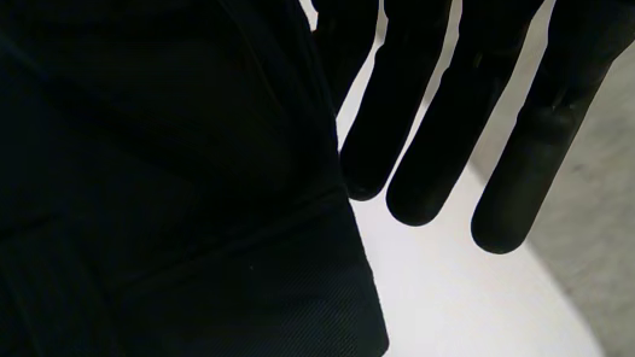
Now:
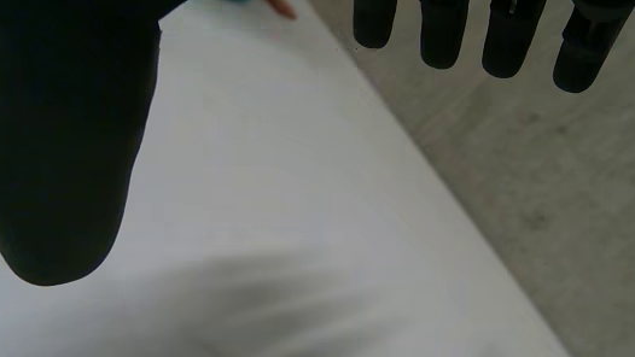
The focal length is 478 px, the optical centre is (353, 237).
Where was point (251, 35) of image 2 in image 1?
out of view
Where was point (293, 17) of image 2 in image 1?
out of view
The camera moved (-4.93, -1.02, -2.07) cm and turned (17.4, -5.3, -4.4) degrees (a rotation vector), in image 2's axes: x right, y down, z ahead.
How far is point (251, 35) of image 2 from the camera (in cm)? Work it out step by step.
Same point in image 1: out of view, so can't triangulate
Depth ≈ 52.1 cm
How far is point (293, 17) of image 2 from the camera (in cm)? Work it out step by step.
Same point in image 1: out of view, so can't triangulate
Depth ≈ 67.4 cm
